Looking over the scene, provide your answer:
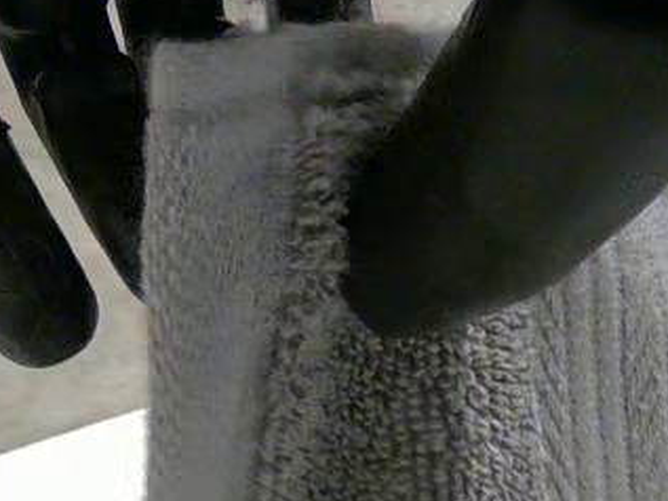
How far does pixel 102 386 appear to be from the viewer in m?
0.623

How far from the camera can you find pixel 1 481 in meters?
0.540

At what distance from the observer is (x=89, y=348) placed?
620 millimetres

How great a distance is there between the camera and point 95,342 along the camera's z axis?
0.622 metres

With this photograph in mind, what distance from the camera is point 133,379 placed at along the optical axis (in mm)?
638
